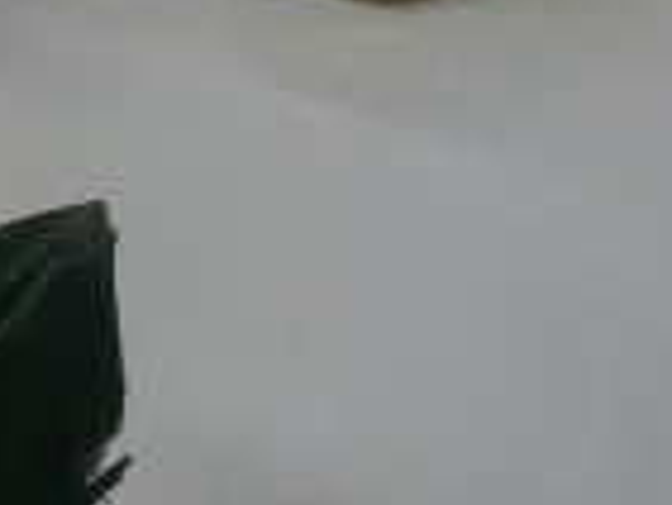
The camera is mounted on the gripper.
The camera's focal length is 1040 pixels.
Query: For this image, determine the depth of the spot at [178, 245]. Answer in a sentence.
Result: The spot at [178, 245] lies at roughly 238mm from the camera.
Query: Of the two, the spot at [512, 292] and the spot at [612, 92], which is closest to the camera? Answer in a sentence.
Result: The spot at [512, 292] and the spot at [612, 92] differ in depth, and the closer of them is the spot at [512, 292].
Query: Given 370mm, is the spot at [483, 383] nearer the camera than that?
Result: Yep.
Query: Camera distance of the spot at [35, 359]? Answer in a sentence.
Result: The camera is separated from the spot at [35, 359] by 78mm.
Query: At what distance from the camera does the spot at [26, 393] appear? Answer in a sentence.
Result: Looking through the camera, the spot at [26, 393] is about 77mm away.
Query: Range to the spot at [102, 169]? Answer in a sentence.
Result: Relative to the camera, the spot at [102, 169] sits at a depth of 264mm.
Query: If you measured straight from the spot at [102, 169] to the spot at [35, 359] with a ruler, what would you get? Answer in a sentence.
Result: The straight-line distance between the spot at [102, 169] and the spot at [35, 359] is 191mm.
